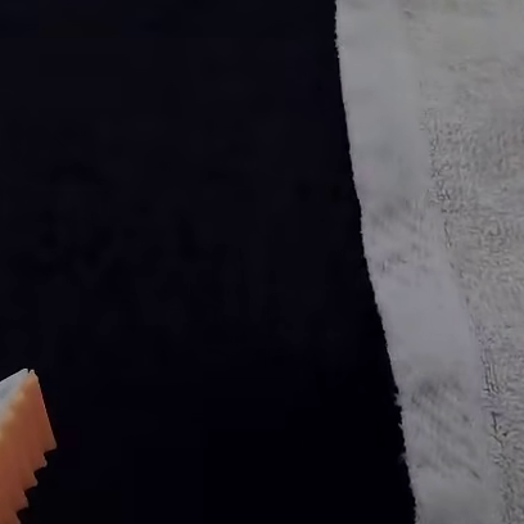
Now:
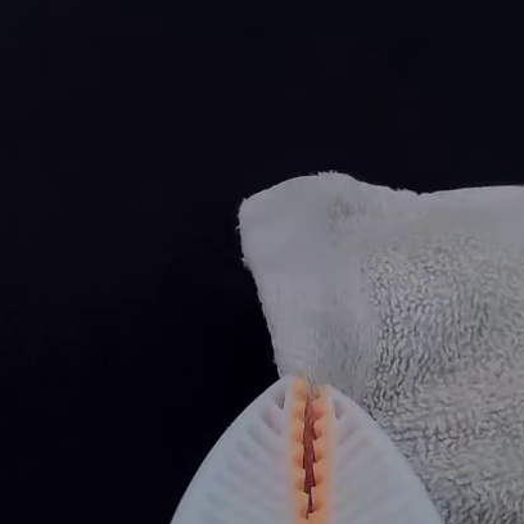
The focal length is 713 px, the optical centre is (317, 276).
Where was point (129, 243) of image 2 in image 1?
[252, 222]
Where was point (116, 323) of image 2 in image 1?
[224, 330]
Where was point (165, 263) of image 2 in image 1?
[299, 256]
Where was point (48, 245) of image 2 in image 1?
[140, 213]
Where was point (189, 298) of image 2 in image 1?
[328, 308]
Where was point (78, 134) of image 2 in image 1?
[196, 69]
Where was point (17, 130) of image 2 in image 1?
[115, 57]
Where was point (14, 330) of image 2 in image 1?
[82, 323]
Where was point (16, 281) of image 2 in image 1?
[91, 257]
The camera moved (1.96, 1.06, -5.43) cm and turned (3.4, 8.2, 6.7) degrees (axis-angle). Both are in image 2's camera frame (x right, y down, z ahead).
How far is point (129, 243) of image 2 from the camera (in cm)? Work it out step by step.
In image 1: (252, 222)
Lens distortion: too large to triangulate
Depth ≈ 21.4 cm
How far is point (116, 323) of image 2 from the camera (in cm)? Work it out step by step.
In image 1: (224, 330)
Lens distortion: too large to triangulate
Depth ≈ 20.3 cm
